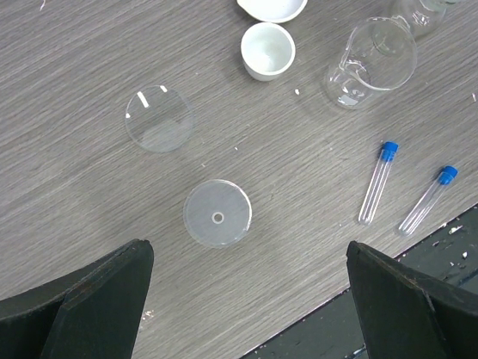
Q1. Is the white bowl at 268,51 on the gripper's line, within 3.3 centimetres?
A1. Yes

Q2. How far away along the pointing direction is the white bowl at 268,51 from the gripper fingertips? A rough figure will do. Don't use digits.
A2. Twenty-two centimetres

